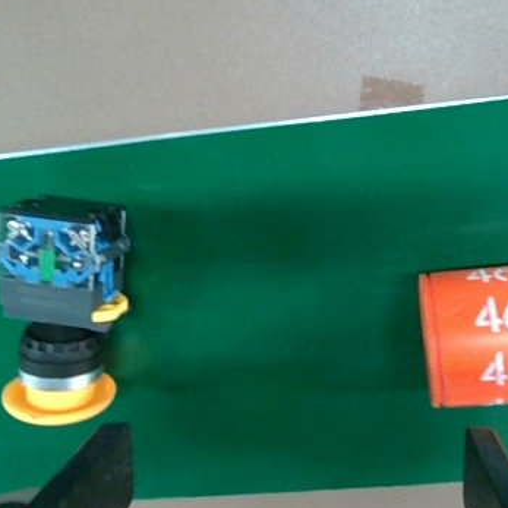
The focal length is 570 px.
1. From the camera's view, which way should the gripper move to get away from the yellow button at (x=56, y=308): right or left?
right
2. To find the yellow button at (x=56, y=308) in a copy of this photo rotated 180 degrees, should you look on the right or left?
right
